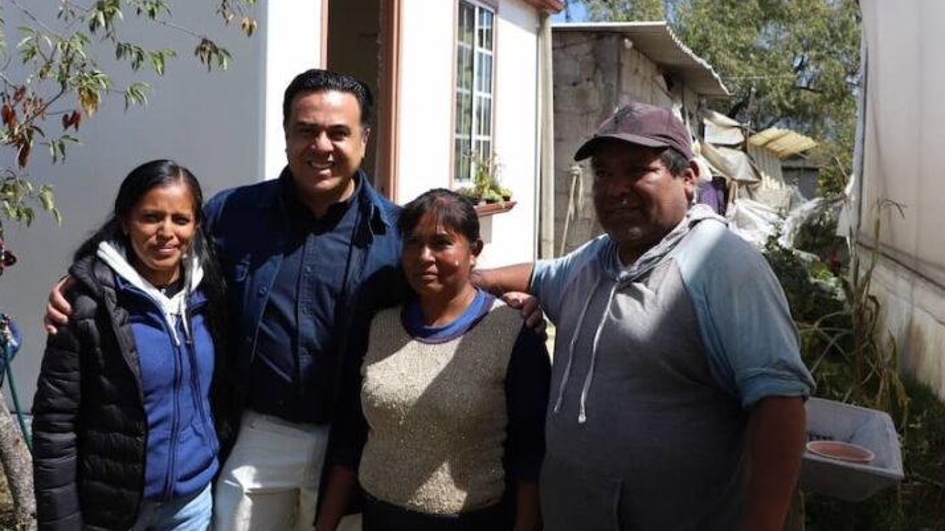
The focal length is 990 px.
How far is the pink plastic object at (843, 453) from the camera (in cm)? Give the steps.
Opposite edges: (805, 444), (873, 458)
True span ≈ 18.7 cm
Apparent span = √((873 - 805)² + (458 - 444)²) = 69 px
Distance from the camera = focal length × true span / apparent span = 990 × 18.7 / 69 = 268.3 cm
